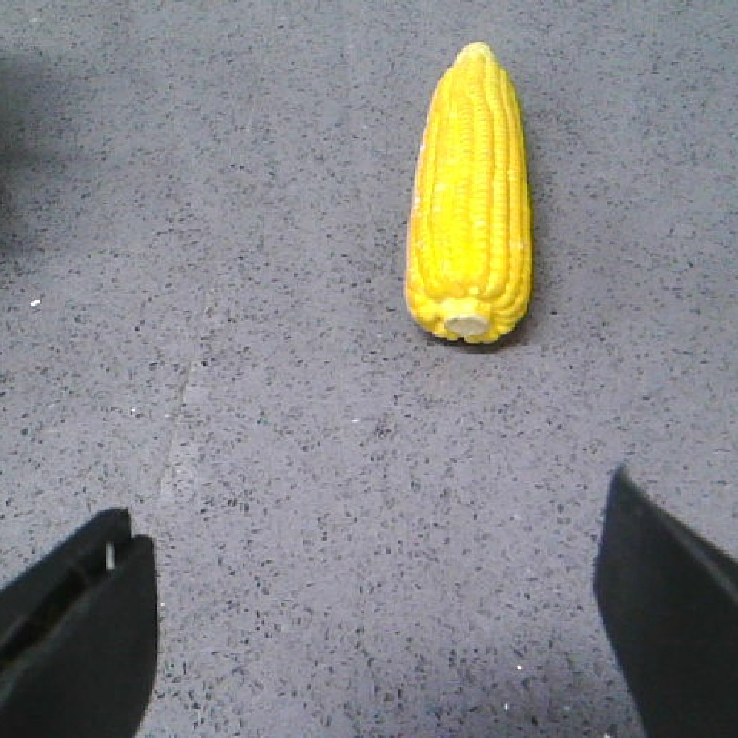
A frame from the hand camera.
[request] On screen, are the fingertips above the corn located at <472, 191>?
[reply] No.
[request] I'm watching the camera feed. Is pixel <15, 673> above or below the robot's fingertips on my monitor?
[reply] Pixel <15, 673> appears below the robot's fingertips in the photo.
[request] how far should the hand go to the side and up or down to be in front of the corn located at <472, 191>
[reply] You'd go 1.7 inches to the right and 0.9 inches up.
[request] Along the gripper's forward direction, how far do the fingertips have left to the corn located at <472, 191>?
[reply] Approx. 8.5 inches.
